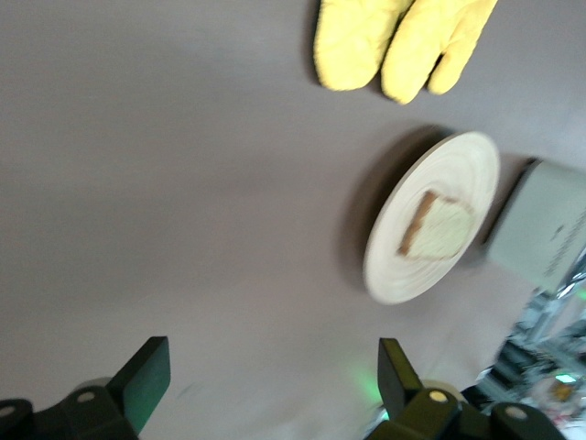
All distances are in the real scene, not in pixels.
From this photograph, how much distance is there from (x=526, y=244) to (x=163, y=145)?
749mm

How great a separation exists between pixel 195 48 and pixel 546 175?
73.9 centimetres

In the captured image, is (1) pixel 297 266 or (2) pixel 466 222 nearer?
(1) pixel 297 266

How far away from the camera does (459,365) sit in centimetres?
119.9

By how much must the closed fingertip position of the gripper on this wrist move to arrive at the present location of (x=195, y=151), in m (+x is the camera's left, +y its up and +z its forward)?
(0.083, 0.130, 0.167)

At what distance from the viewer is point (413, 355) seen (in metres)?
0.899

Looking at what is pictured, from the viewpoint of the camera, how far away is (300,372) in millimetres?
621

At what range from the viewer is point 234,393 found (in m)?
0.540

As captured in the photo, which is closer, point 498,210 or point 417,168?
point 417,168

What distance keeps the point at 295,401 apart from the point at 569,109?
32.90 inches

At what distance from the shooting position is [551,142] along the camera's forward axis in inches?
31.13

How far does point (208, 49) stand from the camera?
0.973 feet

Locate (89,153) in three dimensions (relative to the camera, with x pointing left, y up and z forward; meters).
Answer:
(0.165, 0.056, 0.281)

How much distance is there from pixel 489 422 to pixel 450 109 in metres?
0.508

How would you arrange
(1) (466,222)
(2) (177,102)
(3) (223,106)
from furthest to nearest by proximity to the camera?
(1) (466,222) → (3) (223,106) → (2) (177,102)

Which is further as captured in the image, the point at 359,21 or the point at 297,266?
the point at 297,266

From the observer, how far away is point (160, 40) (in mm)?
274

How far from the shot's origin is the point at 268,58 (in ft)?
1.082

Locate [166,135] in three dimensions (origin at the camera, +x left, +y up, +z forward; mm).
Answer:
(113, 77, 309)

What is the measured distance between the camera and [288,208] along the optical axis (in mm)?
430

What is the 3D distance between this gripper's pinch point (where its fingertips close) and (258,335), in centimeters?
36.0

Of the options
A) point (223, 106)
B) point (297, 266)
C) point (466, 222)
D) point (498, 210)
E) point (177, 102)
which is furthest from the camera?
point (498, 210)

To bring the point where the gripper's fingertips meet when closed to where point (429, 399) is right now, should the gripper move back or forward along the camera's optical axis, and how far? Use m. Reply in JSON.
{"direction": "back", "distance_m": 0.060}

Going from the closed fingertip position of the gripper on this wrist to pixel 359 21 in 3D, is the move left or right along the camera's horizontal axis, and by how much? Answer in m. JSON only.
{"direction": "right", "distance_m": 0.073}

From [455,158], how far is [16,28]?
1.718 ft

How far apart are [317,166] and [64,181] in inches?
10.15

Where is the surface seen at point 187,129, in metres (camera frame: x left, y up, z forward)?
(0.097, 0.084, 0.317)
